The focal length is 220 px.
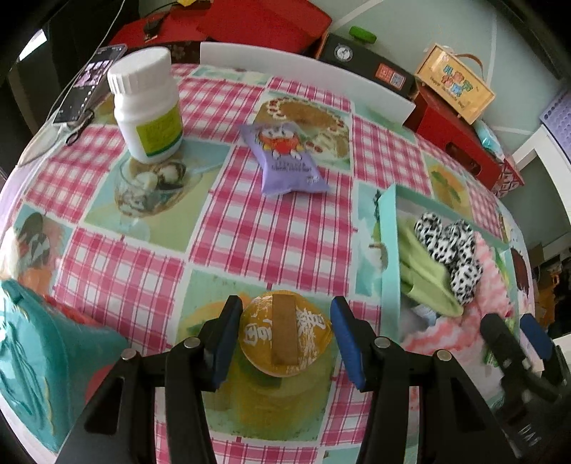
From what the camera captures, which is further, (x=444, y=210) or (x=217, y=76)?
(x=217, y=76)

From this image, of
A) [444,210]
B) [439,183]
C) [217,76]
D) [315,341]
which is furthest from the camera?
[439,183]

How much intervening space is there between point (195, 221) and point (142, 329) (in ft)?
0.298

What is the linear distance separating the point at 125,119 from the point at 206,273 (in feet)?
0.448

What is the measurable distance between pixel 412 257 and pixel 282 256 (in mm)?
110

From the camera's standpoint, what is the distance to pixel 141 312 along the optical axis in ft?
0.408

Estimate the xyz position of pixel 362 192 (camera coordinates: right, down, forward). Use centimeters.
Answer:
(7.8, -5.3, 20.5)

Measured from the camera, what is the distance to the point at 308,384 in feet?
0.428

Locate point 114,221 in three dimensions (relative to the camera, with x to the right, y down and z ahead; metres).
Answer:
(-0.142, -0.020, 0.142)

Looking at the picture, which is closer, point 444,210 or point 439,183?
point 444,210

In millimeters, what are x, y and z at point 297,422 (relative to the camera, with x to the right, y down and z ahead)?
(9, 126, 118)

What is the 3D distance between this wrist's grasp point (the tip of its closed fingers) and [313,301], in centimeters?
3.2

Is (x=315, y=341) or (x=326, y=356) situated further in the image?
(x=326, y=356)

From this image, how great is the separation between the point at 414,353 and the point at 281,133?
0.656ft

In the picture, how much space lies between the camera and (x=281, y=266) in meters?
0.159

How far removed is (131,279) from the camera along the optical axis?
13.0 centimetres

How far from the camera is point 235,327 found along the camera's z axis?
0.320 feet

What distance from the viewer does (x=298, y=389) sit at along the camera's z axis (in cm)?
12.8

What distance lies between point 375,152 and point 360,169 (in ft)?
0.170

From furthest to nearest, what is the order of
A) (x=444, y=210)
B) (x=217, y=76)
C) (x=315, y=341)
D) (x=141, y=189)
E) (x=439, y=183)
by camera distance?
(x=439, y=183) → (x=217, y=76) → (x=444, y=210) → (x=141, y=189) → (x=315, y=341)

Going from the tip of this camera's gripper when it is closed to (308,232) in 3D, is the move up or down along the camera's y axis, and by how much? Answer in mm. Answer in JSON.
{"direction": "up", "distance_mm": 45}

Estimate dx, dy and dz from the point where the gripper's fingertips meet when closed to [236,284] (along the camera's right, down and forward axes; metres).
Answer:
(-0.033, -0.008, 0.016)

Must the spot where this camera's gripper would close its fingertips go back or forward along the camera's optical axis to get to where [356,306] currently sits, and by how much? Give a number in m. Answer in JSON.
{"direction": "forward", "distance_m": 0.029}

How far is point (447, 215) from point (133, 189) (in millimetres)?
324

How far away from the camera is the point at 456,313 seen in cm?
13.6

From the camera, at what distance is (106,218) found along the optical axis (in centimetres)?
14.0

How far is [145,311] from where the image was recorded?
0.125 metres
